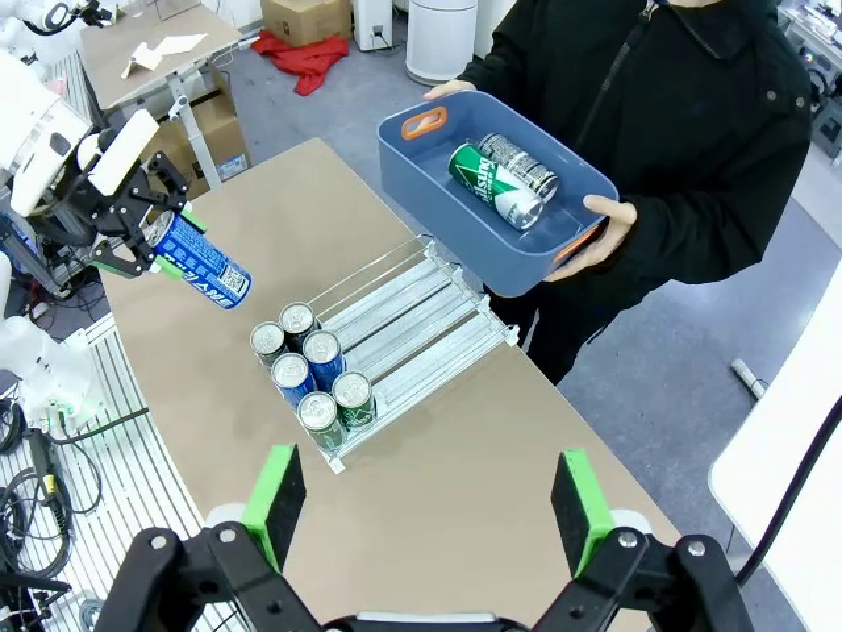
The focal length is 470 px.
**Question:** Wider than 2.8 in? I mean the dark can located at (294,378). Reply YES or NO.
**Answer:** NO

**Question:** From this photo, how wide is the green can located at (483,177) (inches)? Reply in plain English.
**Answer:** A grasp on the green can located at (483,177) requires a jaw opening of about 1.9 in.

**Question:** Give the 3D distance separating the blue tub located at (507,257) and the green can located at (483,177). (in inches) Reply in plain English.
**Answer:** Going straight from the blue tub located at (507,257) to the green can located at (483,177) covers 5.5 in.

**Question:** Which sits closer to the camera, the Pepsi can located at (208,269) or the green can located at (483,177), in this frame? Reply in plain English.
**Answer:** Comparing the Pepsi can located at (208,269) and the green can located at (483,177), the smaller distance from the camera belongs to the Pepsi can.

